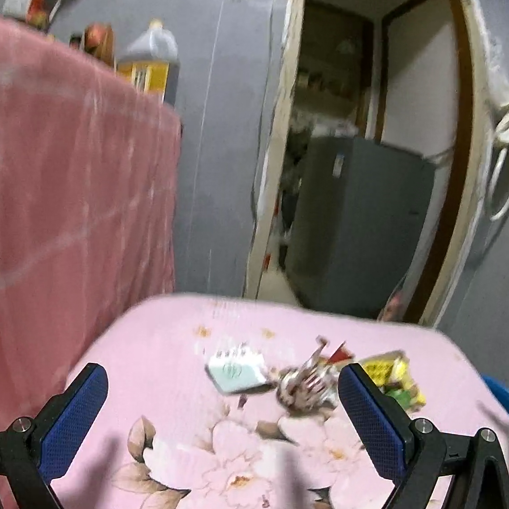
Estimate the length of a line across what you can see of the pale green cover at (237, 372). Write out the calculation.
Physical size ≈ 3.7 cm
Edge pixels: (232, 346), (242, 392)
Size in the image = sqrt((242 - 232)^2 + (392 - 346)^2) = 47 px
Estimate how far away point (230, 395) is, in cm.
19.3
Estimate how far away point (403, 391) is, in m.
0.170
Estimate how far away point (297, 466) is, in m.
0.139
